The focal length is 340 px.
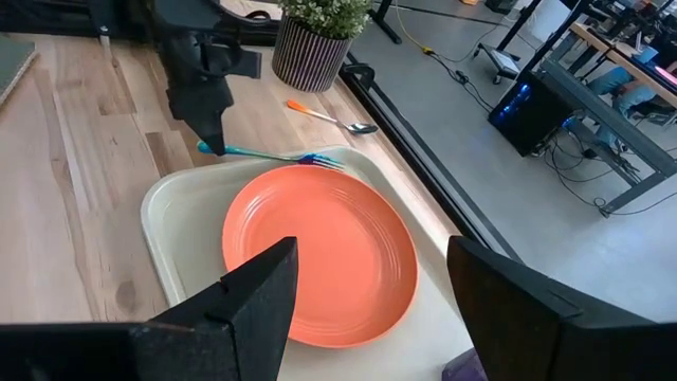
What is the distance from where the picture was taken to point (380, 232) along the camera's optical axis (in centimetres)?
52.1

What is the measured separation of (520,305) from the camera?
6.9 centimetres

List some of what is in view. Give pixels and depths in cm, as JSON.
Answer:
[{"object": "blue-teal fork", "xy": [270, 155], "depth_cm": 52.4}]

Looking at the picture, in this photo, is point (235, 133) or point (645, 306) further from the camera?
point (645, 306)

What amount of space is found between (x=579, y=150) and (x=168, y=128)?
4232 millimetres

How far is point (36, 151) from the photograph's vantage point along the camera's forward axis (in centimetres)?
41.6

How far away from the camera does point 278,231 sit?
0.454m

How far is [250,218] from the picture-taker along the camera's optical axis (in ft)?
1.422

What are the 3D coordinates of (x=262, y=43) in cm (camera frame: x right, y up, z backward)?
(-18.1, 33.0, -76.8)

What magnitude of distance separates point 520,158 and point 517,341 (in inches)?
136.67

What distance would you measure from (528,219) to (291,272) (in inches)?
111.76

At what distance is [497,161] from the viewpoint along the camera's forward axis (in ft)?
9.687

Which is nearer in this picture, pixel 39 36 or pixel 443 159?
pixel 39 36

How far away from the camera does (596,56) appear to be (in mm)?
3086

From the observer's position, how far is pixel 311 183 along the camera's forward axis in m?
0.506

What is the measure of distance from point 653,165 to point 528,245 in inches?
53.40

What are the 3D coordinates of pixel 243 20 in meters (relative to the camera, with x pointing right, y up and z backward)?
(-0.221, 0.378, -0.758)

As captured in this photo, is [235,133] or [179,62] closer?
[179,62]
